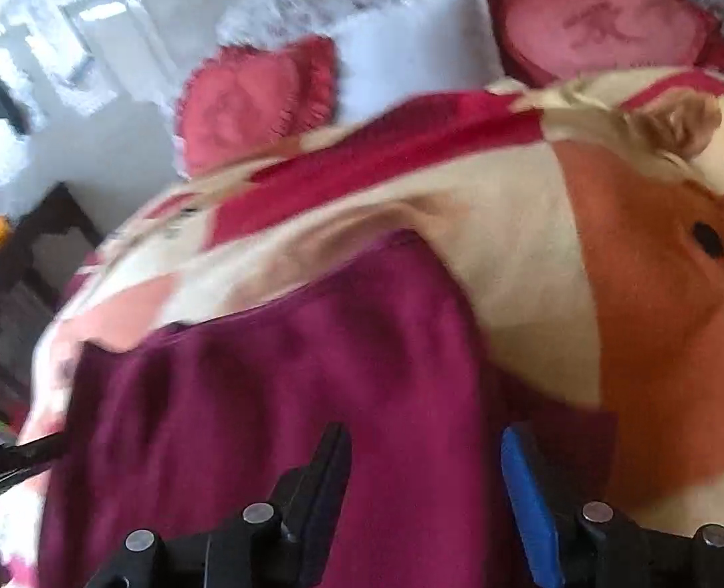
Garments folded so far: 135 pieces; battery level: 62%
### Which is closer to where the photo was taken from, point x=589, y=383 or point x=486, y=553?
point x=486, y=553

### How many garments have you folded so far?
I have folded 135 pieces so far.

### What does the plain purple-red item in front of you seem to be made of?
Soft fabric

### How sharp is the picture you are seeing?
The picture is rather soft and blurry.

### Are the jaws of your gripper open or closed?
The jaws are open, with a gap between them.

